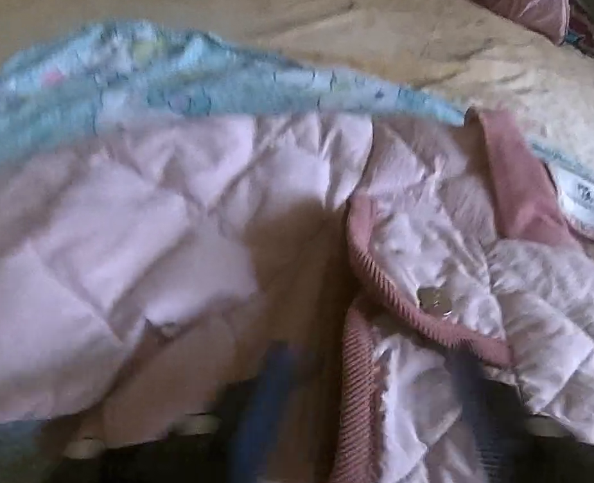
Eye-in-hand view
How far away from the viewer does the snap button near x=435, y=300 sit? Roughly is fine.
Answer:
around 15 cm
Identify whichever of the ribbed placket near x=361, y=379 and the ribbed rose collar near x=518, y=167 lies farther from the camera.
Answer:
the ribbed rose collar
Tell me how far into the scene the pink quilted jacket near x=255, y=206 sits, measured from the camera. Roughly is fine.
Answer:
around 19 cm
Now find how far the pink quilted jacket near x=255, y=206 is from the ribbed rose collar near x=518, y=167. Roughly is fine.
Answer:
around 18 cm
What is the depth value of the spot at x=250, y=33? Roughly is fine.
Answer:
around 44 cm
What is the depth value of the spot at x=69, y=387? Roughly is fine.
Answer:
around 12 cm
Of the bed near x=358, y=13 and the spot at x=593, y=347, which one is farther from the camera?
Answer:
the bed near x=358, y=13
